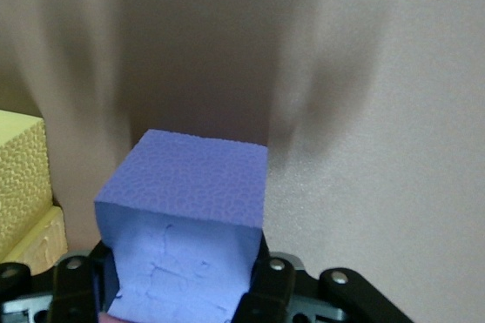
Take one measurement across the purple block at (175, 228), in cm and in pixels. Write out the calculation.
Real size ~ 5.9 cm
Edges: (97, 222), (261, 235)
Apparent size = sqrt((261 - 97)**2 + (235 - 222)**2) = 165 px
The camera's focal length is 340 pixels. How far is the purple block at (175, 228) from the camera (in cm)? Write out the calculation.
Depth = focal length * real size / apparent size = 340 * 5.9 / 165 = 12.2 cm
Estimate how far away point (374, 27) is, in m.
0.130
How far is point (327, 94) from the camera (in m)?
0.144
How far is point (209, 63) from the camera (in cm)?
14.9
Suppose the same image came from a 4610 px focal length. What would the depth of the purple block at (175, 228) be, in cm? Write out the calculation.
Depth = focal length * real size / apparent size = 4610 * 5.9 / 165 = 164.8 cm
